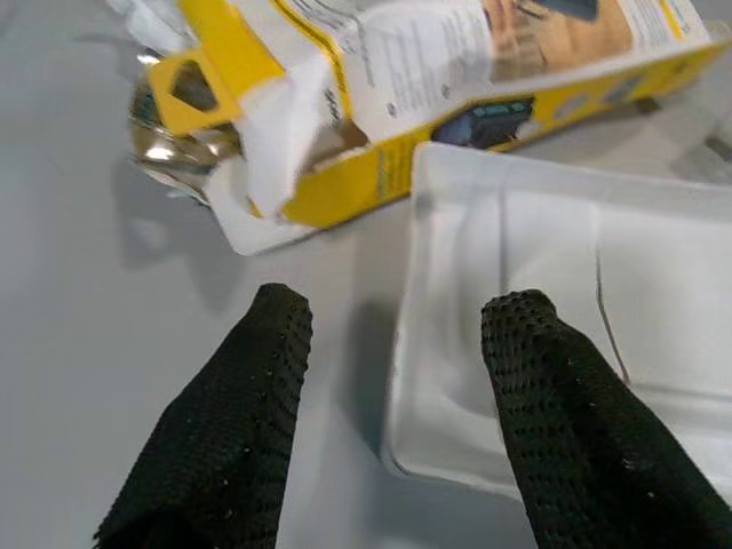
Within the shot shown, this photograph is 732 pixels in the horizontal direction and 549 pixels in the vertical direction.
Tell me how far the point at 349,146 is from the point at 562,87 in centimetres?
7.4

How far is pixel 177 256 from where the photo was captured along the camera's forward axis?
159 mm

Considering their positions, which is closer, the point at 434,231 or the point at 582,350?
the point at 582,350

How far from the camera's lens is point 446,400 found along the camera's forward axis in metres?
0.136

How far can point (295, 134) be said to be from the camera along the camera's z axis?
12.1cm

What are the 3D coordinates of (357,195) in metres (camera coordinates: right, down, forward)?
(-0.002, -0.024, 0.154)

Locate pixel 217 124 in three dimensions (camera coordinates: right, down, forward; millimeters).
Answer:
(-40, -39, 126)

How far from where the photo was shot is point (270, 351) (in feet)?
0.240

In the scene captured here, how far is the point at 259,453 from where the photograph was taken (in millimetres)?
61

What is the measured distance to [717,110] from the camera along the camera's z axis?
0.205m

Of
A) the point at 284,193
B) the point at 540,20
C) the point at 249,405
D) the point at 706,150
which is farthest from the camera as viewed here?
the point at 706,150

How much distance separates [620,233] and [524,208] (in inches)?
1.29

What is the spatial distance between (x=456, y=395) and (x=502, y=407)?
47 mm

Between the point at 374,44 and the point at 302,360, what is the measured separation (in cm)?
9.3

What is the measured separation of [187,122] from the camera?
5.02 inches

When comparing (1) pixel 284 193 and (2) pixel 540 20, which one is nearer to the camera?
(1) pixel 284 193

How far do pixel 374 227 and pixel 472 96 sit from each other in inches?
2.17

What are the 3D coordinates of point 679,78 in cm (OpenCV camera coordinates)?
(12.6, -7.6, 18.4)

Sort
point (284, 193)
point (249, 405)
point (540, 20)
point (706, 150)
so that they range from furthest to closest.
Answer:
point (706, 150) → point (540, 20) → point (284, 193) → point (249, 405)

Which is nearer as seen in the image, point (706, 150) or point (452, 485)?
point (452, 485)

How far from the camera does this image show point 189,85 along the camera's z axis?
13.6cm

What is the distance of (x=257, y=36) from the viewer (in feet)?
0.464

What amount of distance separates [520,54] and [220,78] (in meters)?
0.092
